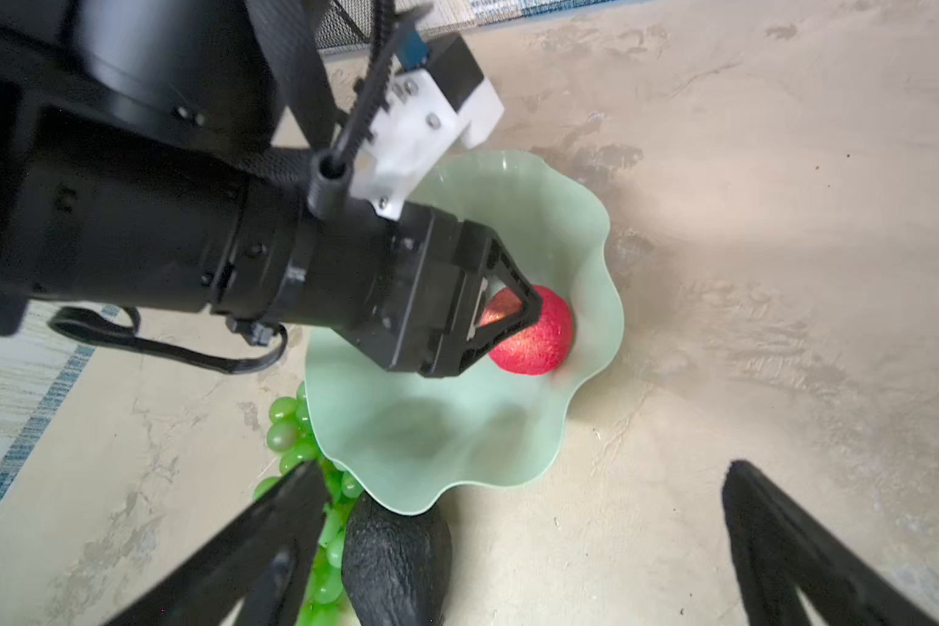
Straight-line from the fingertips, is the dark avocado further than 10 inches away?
no
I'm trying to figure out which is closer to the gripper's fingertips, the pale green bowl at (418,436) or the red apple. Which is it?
the red apple
